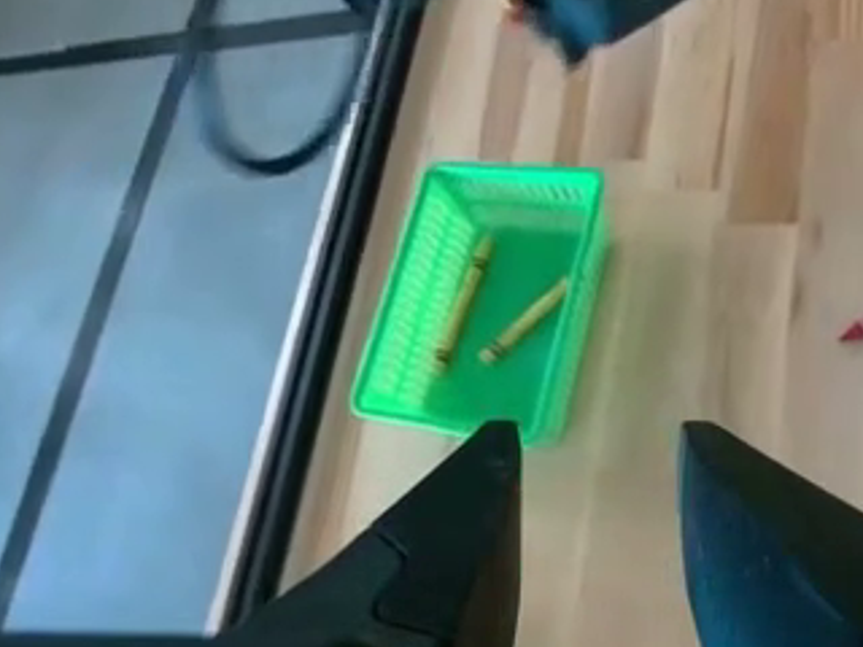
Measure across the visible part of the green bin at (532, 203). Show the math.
True size ≈ 11.5 cm
Edges: (392, 272), (588, 321)
Apparent size = √((588 - 392)² + (321 - 272)²) = 202 px
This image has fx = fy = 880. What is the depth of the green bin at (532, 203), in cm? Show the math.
Depth = focal length × true size / apparent size = 880 × 11.5 / 202 = 50.1 cm
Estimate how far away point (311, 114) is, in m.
1.911
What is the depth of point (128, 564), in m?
1.654
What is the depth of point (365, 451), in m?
0.520
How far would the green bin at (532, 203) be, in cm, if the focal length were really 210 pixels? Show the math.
Depth = focal length × true size / apparent size = 210 × 11.5 / 202 = 12.0 cm
